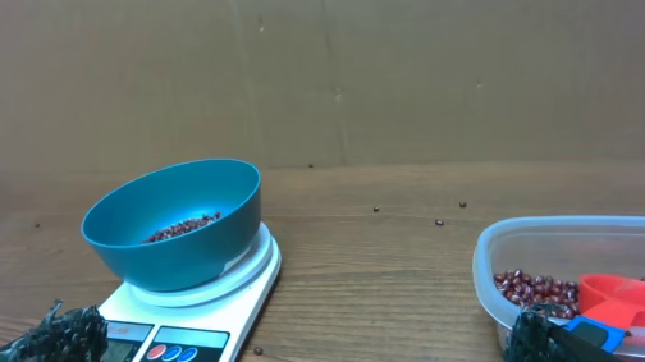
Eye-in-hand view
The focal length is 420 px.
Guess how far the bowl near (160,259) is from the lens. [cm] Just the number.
32.4
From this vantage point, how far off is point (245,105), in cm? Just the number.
65.6
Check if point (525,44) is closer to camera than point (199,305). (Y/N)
N
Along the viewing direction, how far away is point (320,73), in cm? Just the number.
60.0
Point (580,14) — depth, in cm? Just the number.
48.6
